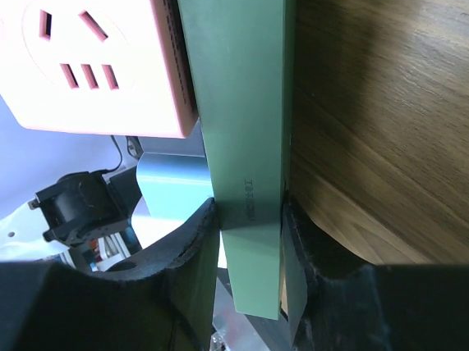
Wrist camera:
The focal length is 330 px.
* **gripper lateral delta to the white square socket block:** left: 1.6 in
